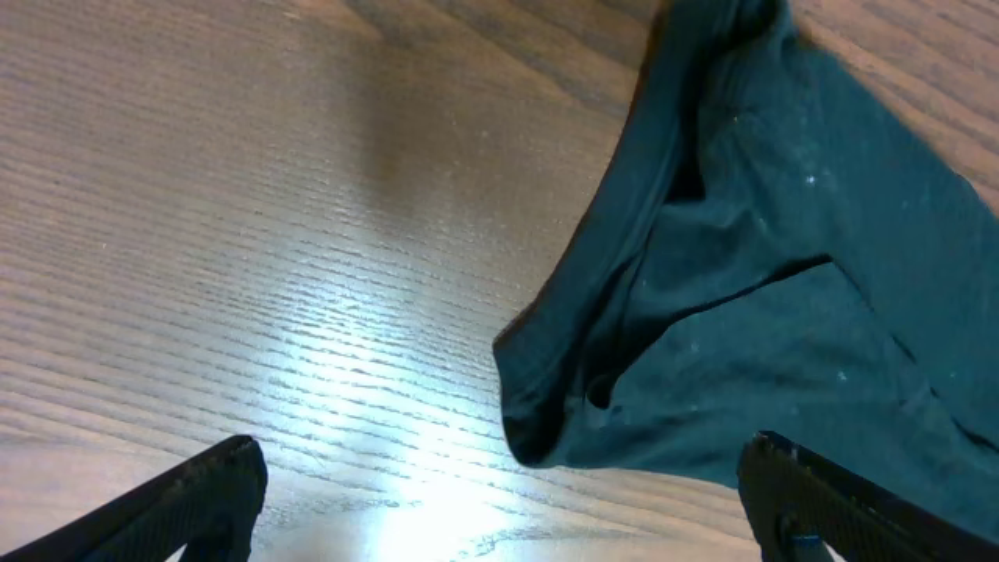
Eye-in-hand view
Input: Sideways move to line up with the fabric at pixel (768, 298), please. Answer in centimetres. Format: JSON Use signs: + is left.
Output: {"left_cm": -11.9}
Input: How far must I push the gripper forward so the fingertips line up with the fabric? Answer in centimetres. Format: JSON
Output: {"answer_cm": 12.9}
